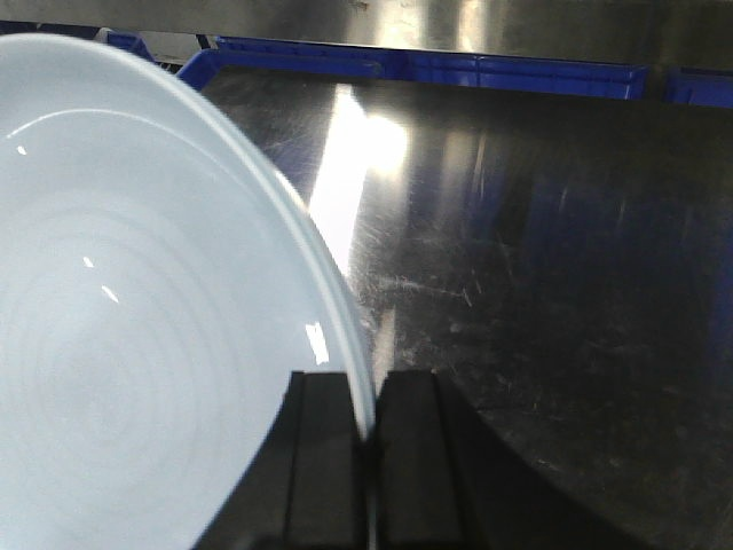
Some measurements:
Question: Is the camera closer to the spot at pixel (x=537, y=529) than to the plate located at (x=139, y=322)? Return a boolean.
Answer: True

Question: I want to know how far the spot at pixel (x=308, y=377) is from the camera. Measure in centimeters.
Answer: Its depth is about 10.6cm.

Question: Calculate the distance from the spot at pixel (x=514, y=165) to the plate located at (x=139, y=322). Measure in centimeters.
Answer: The distance is about 39.4cm.

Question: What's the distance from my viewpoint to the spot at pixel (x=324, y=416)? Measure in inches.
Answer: The camera is 3.7in from the spot at pixel (x=324, y=416).

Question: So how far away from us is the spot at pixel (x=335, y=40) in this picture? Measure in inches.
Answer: Maybe 21.1in.

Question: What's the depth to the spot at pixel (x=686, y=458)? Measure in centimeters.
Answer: Maybe 30.7cm.

